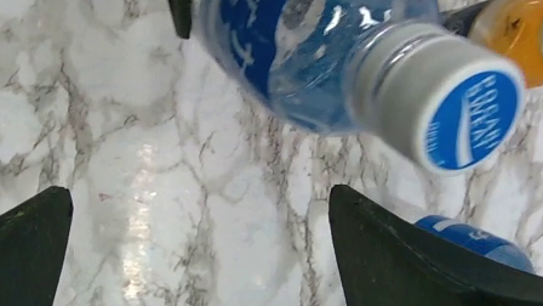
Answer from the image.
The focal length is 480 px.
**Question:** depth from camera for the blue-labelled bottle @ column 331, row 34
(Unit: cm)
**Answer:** 12.7 cm

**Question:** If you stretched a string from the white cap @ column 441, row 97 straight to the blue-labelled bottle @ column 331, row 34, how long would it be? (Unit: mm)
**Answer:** 38 mm

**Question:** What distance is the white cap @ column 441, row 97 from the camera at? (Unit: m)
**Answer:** 0.099 m

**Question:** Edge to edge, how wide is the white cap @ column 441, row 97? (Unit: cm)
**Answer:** 3.7 cm

